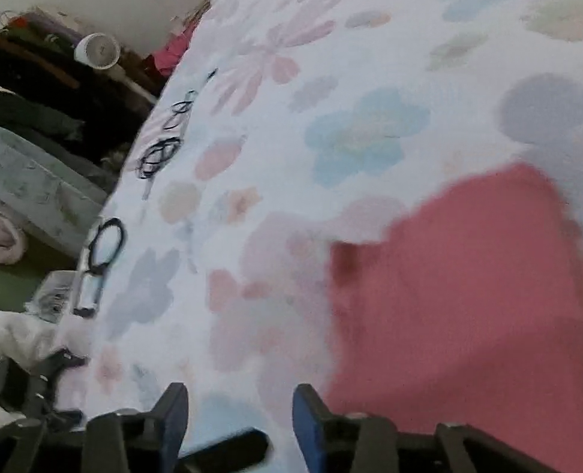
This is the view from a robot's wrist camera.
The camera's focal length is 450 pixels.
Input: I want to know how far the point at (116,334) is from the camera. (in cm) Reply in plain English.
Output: The point at (116,334) sits about 60.6 cm away.
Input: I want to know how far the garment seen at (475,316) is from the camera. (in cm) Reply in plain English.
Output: The garment seen at (475,316) sits about 27.3 cm away.
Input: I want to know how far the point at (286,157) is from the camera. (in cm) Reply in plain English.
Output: The point at (286,157) sits about 57.3 cm away.
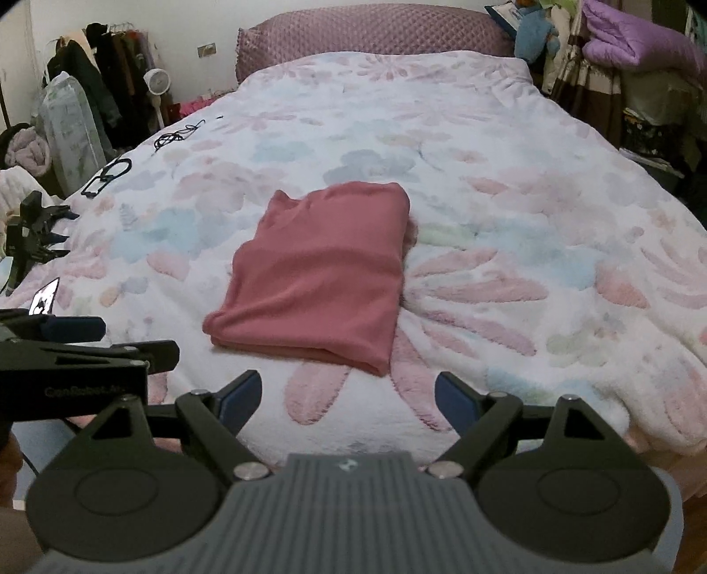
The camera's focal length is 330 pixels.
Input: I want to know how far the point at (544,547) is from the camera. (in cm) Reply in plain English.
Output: The point at (544,547) sits about 3.4 cm away.
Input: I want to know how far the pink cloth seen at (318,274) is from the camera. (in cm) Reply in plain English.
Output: The pink cloth seen at (318,274) sits about 34.3 cm away.
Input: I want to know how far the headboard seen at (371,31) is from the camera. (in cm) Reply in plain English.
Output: The headboard seen at (371,31) sits about 159.4 cm away.
